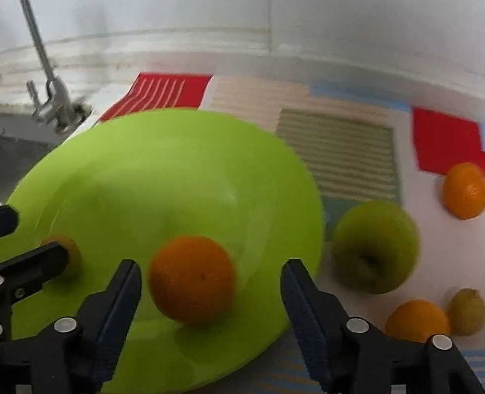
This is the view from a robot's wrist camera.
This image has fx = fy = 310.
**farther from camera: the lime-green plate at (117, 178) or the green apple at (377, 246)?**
My answer is the lime-green plate.

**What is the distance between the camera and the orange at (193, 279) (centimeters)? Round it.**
The depth is 13 cm.

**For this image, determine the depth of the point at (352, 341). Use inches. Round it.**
Approximately 3 in.

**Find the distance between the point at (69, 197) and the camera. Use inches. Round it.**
8 in.

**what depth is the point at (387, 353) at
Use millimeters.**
That's 67 mm.

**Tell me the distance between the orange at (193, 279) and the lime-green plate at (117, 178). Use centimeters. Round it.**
roughly 12 cm

